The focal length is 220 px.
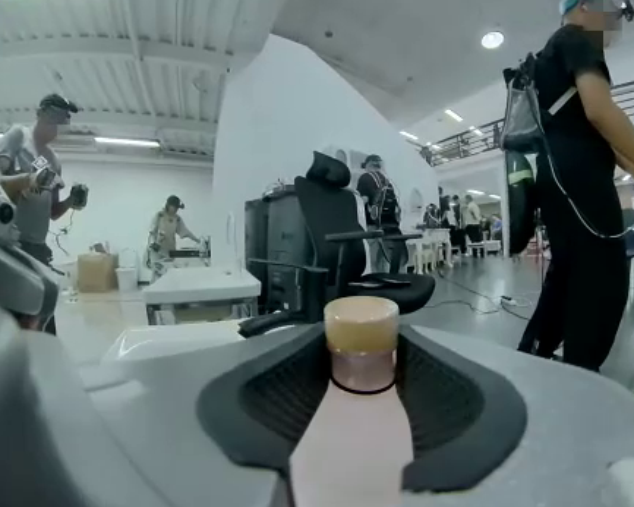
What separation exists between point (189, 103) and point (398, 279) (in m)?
3.414

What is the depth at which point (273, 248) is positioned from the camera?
1579 millimetres

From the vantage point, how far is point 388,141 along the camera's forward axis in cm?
317.2

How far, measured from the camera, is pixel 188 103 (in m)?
2.524

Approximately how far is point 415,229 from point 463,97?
5.112 m

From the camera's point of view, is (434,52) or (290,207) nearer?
(290,207)

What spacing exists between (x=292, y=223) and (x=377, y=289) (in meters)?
0.714

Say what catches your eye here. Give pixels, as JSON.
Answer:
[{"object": "bottle", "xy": [360, 415]}]

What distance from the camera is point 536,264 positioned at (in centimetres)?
276.2

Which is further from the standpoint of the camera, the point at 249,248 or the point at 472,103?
the point at 472,103

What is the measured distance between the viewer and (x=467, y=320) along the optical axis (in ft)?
4.647

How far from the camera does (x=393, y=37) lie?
344.7 cm

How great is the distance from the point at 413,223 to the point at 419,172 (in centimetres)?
102.2

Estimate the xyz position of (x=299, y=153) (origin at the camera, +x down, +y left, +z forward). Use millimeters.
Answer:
(-1168, 238, 2455)

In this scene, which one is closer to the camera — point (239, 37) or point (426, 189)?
point (239, 37)

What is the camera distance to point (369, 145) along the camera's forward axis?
2988 mm

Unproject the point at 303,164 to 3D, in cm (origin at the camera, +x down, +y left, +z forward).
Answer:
(-103.6, 18.0, 249.5)

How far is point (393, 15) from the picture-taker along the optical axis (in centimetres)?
285.5
